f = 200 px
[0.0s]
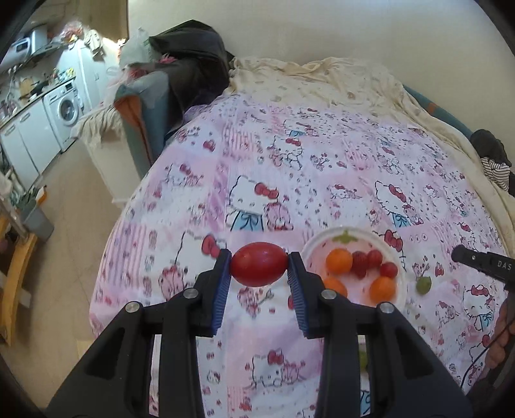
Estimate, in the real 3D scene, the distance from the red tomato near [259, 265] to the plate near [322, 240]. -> About 22.4 cm
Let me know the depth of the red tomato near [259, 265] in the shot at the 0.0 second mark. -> About 10.7 cm
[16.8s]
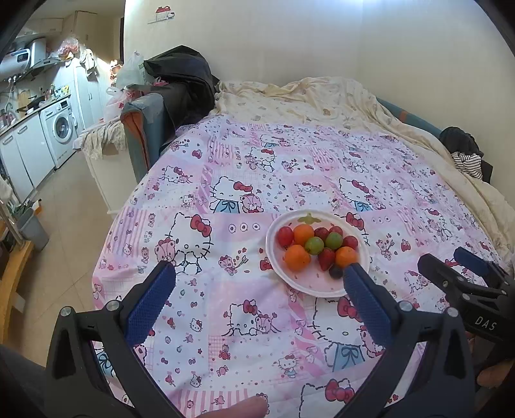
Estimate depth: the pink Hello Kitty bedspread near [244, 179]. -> About 48.9 cm
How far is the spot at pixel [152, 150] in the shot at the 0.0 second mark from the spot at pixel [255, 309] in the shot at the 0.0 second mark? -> About 39.3 cm
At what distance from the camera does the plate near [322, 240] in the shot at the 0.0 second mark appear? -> About 30.5 cm
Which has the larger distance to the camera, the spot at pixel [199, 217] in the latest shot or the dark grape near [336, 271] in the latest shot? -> The spot at pixel [199, 217] in the latest shot
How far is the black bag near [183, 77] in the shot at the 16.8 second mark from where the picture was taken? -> About 89.5 cm
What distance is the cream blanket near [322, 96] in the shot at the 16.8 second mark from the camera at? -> About 124.7 cm
